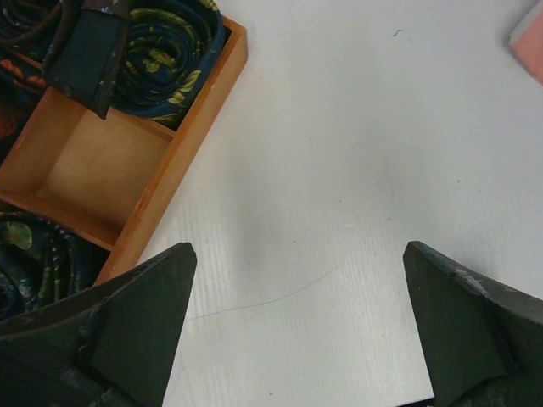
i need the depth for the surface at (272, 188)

29.3 cm

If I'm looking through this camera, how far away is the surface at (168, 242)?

28.8 cm

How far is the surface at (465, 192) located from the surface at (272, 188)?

16.3 cm

